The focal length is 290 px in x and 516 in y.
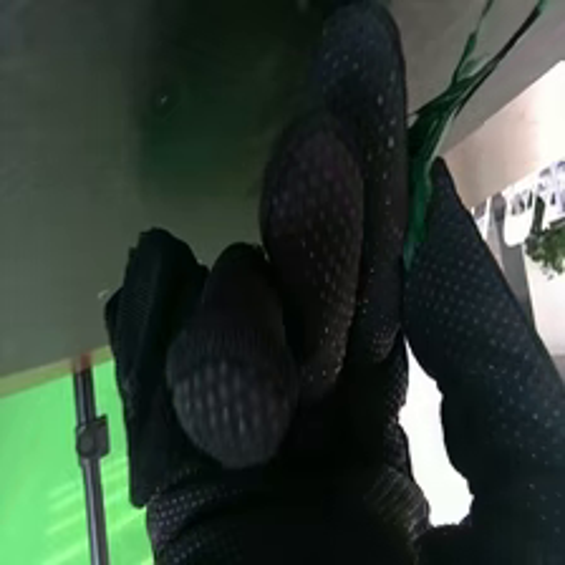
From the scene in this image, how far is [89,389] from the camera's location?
0.377m
